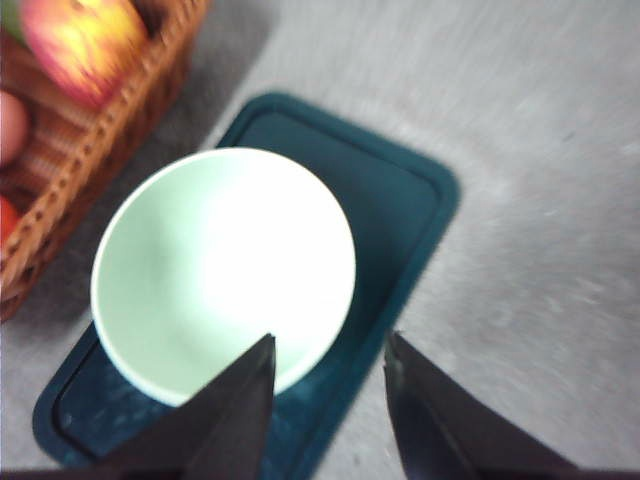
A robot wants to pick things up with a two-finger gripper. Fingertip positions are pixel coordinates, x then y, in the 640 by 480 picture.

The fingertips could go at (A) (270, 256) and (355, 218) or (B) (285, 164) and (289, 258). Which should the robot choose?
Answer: A

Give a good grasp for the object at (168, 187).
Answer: [[256, 249], [317, 172]]

